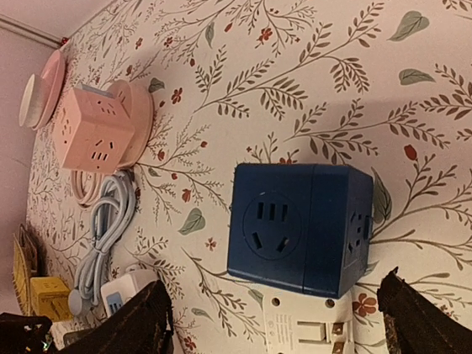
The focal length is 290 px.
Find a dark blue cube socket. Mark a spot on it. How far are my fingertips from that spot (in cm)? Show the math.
Where the fingertips would meet: at (274, 297), depth ≈ 9.3 cm
Dark blue cube socket: at (299, 229), depth ≈ 12.0 cm
Forward = object depth − fingertip depth = 12.0 − 9.3 = 2.7 cm
Right of the fingertips ≈ 1.1 cm
Down from the fingertips ≈ -1.8 cm
Straight-line distance = √(forward² + right² + down²) = √(2.7² + 1.1² + (-1.8)²) = 3.4 cm
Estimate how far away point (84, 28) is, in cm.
51.6
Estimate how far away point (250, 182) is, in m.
0.138
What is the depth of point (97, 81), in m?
0.393
